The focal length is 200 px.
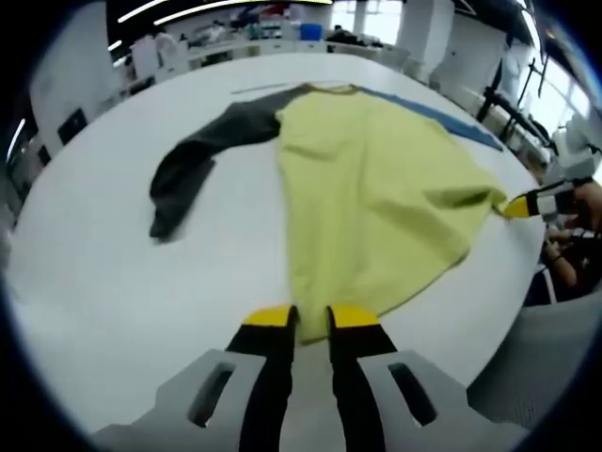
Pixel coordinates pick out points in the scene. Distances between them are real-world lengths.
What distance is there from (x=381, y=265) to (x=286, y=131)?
180 millimetres

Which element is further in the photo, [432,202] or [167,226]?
[432,202]

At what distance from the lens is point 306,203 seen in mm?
168

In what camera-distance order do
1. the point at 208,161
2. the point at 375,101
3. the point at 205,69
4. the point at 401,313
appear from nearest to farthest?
the point at 401,313 < the point at 208,161 < the point at 375,101 < the point at 205,69

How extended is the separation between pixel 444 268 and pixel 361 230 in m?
0.08

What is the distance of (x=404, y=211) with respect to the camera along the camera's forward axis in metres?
0.17

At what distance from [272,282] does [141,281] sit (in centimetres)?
11.7

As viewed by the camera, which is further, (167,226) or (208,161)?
(208,161)

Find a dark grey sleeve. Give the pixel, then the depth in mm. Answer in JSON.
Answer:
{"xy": [192, 155], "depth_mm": 189}

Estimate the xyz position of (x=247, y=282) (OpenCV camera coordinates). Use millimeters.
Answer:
(-42, 43, 130)

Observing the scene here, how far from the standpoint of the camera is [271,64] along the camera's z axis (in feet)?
1.76

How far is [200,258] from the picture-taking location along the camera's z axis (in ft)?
0.45

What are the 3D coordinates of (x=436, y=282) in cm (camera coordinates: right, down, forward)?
(10.5, 4.9, 13.3)

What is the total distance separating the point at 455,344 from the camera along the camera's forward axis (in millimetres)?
101

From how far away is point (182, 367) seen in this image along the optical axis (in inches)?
3.44

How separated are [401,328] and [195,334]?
0.464 ft

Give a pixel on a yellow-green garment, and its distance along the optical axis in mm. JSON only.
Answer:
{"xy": [375, 198], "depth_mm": 173}

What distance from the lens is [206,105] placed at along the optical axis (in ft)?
1.01

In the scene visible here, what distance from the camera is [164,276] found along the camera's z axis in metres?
0.12

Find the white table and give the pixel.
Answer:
(114, 282)
